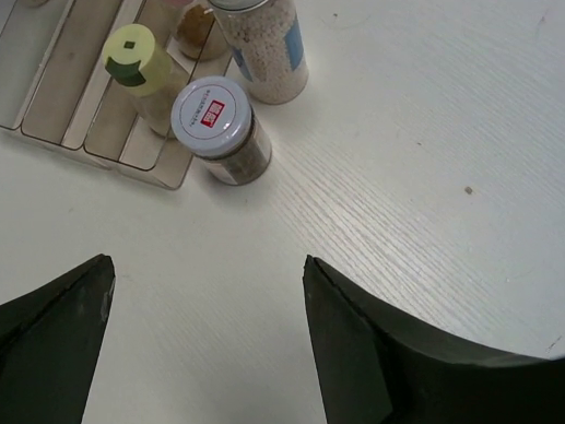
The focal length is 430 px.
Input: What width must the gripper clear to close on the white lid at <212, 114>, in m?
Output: 0.059
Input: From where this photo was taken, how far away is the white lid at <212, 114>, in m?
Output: 0.318
